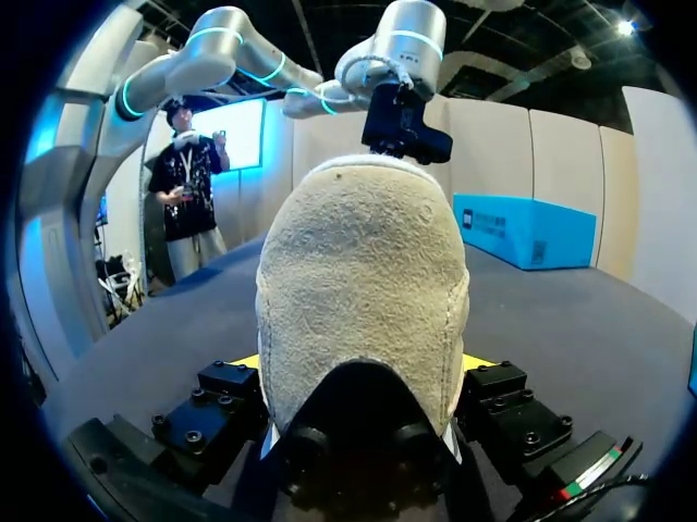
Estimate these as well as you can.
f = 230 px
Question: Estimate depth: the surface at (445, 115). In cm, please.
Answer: 160.6 cm from the camera.

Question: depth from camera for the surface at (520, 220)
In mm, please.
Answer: 374 mm, roughly.

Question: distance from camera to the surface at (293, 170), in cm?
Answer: Maybe 183.7 cm.

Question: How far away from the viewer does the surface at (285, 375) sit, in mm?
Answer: It's 61 mm away.

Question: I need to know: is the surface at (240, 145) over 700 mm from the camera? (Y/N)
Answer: Y.

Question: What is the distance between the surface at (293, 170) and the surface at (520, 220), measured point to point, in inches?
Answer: They're about 74.7 in apart.

